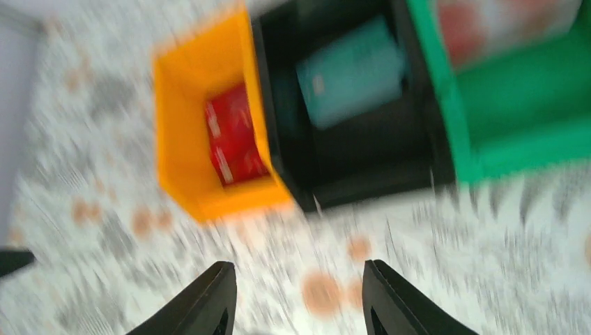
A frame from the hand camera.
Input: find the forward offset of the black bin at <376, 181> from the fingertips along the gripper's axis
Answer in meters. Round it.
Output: 0.12
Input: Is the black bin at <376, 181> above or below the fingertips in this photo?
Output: above
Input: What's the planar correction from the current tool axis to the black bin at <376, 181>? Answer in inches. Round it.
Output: right: 2; down: 1
